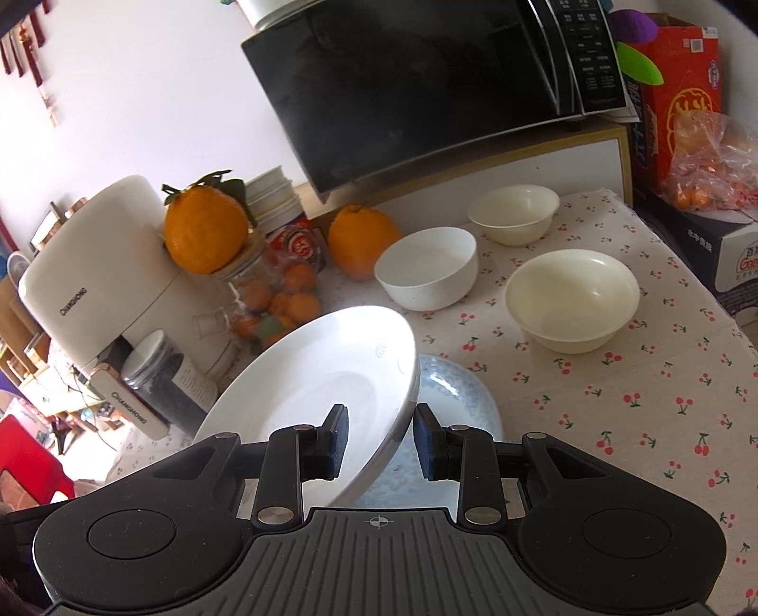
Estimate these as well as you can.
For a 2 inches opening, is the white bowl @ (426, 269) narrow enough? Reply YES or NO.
NO
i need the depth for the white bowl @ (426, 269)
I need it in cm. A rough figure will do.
40 centimetres
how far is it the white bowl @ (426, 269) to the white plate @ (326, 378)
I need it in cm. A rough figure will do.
23 centimetres
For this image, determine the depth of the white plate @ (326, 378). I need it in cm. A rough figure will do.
21 centimetres
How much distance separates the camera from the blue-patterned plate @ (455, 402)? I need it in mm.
247 millimetres
